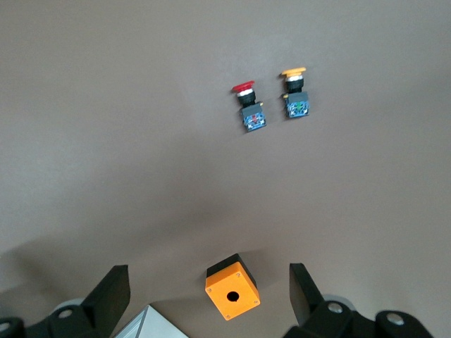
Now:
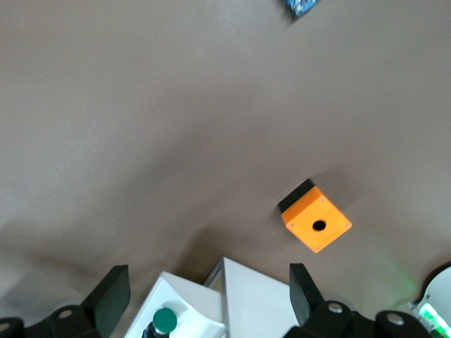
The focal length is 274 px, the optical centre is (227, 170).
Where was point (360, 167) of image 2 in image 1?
[280, 254]
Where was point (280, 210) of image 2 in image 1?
[206, 275]
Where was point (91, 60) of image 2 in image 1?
[87, 117]
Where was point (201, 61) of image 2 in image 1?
[171, 141]
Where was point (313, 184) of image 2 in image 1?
[238, 259]
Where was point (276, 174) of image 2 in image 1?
[210, 243]
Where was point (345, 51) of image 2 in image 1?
[281, 162]
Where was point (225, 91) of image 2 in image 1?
[184, 167]
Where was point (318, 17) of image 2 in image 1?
[265, 134]
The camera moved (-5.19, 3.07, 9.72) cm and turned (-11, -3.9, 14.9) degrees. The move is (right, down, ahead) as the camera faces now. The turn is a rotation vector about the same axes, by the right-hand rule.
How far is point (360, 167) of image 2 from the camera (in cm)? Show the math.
In image 1: (280, 254)
Lens distortion: small
Without the rotation = (280, 254) rotated by (11, 3.9, -14.9) degrees = (310, 182)
Parallax in x = 310 - 360 = -50 px
Pixels from centre = 310 - 227 = 83 px
Depth = (focal length * move right - pixels from centre * move ahead) / parallax = (274 * (-5.19) - 83 * 9.72) / (-50) = (-1422.06 - 806.76) / (-50) = -2228.82 / (-50) = 44.6 cm
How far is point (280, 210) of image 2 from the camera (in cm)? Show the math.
In image 1: (206, 275)
Lens distortion: small
Without the rotation = (206, 275) rotated by (11, 3.9, -14.9) degrees = (245, 218)
Parallax in x = 245 - 280 = -35 px
Pixels from centre = 245 - 227 = 18 px
Depth = (focal length * move right - pixels from centre * move ahead) / parallax = (274 * (-5.19) - 18 * 9.72) / (-35) = (-1422.06 - 174.96) / (-35) = -1597.02 / (-35) = 45.6 cm
